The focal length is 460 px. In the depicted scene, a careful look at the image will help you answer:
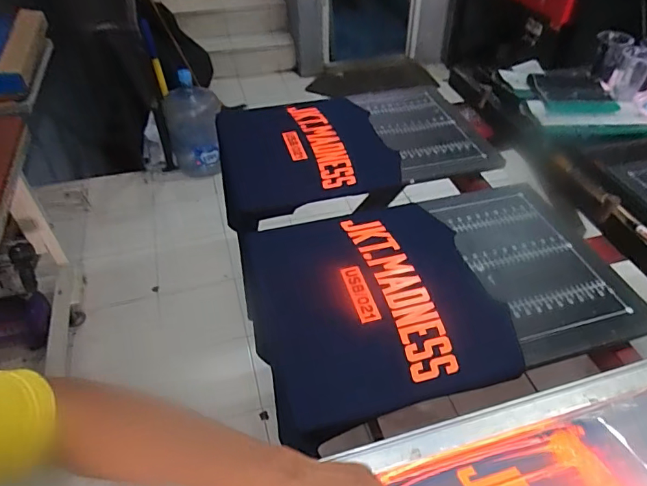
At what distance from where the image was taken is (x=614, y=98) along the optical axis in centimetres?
115.8

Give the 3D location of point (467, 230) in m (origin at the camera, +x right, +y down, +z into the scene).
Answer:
(0.269, -0.023, 0.848)

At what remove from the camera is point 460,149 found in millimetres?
1046

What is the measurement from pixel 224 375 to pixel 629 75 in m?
1.478

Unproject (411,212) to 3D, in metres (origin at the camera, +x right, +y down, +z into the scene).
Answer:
(0.171, -0.059, 0.887)

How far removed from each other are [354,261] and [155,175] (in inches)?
68.33

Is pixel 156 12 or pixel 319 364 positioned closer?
pixel 319 364

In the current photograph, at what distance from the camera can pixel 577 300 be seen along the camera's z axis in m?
0.717

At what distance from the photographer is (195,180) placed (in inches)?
88.75

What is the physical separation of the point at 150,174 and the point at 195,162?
0.227m

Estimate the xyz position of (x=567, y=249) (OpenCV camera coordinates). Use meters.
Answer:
(0.437, 0.011, 0.803)

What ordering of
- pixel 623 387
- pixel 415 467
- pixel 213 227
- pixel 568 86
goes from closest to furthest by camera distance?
1. pixel 415 467
2. pixel 623 387
3. pixel 568 86
4. pixel 213 227

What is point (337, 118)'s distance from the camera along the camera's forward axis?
1.138 meters

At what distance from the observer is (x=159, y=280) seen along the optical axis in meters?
1.802

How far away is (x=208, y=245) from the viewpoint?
1968mm

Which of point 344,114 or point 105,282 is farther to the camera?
point 105,282

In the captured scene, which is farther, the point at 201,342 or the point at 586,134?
the point at 201,342

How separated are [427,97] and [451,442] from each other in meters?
0.923

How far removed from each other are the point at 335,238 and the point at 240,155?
1.026 feet

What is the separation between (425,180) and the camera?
0.983m

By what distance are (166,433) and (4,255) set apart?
124.3 centimetres

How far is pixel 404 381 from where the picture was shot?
24.76 inches

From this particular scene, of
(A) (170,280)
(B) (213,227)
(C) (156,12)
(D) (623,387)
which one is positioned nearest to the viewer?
(D) (623,387)
